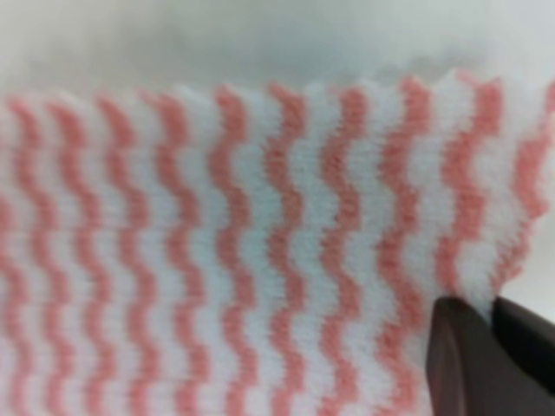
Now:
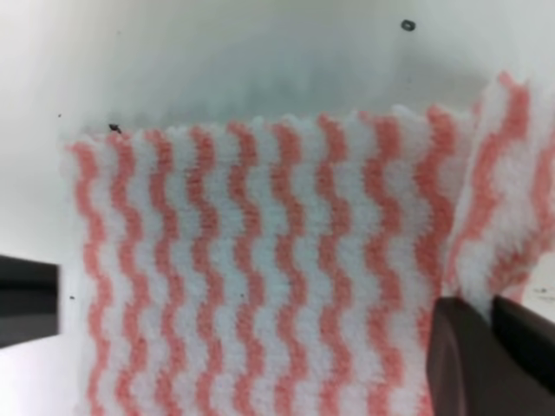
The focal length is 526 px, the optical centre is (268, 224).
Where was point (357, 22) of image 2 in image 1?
out of view
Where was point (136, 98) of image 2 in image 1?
out of view
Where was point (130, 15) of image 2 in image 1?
out of view
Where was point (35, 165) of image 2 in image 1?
out of view
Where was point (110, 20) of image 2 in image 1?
out of view
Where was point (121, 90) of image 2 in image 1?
out of view
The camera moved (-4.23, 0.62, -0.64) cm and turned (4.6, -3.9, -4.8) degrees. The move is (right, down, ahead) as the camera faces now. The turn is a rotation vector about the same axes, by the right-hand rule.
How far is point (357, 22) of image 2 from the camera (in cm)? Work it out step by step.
Same point in image 1: out of view, so can't triangulate
Depth by eye ≈ 15.7 cm
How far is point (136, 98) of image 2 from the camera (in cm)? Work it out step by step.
Same point in image 1: out of view, so can't triangulate
Depth by eye ≈ 17.3 cm
